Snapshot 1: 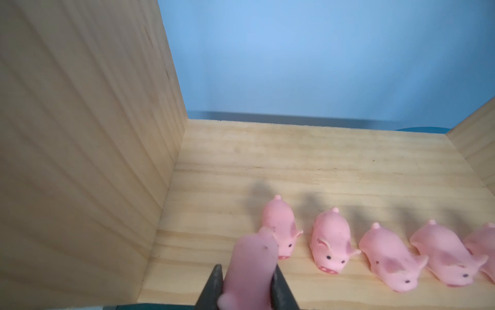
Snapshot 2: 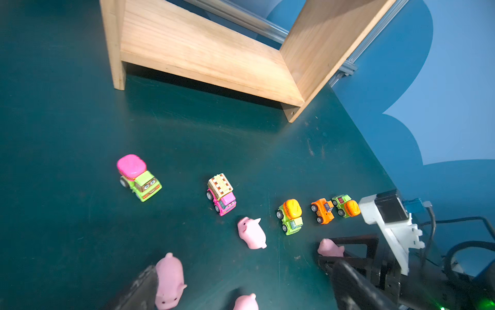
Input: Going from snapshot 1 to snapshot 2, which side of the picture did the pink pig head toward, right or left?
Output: left
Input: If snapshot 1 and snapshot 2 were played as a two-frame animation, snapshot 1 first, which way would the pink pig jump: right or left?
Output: left
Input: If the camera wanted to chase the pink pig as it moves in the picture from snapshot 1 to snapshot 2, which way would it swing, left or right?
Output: left
